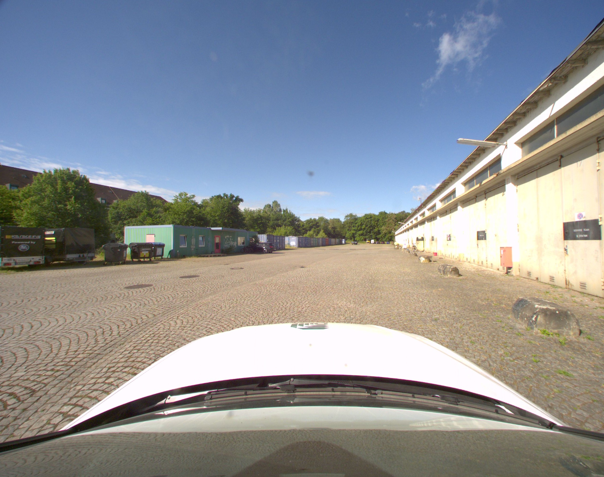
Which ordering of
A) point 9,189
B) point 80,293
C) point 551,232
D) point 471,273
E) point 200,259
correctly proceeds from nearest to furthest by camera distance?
1. point 551,232
2. point 80,293
3. point 471,273
4. point 200,259
5. point 9,189

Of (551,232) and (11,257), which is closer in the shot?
(551,232)

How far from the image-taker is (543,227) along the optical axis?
6.91m

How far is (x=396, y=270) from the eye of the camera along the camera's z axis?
36.5 ft

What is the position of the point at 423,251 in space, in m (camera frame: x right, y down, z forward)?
(14.98, 1.76, 28.92)

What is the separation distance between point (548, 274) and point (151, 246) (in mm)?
22048

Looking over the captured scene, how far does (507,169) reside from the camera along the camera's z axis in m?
7.99

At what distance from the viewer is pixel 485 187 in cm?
1050

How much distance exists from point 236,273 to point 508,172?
12117mm

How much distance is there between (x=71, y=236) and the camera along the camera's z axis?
14.3 m

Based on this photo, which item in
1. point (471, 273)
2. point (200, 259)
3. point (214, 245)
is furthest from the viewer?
point (214, 245)

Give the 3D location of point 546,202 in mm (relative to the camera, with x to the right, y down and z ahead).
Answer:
(7196, -1020, 6762)

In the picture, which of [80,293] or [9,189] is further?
[9,189]

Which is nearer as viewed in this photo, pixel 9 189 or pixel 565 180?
pixel 565 180

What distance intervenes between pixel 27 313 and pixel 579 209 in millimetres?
13296

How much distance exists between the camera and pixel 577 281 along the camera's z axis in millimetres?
5752

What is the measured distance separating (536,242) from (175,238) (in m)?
23.4

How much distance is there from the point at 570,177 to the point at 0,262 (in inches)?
927

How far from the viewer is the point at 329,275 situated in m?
10.2

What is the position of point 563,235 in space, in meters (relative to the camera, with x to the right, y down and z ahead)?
(7.04, -0.05, 6.19)

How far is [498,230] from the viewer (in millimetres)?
9723

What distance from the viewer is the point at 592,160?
5201mm

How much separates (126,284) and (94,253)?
10.7 meters
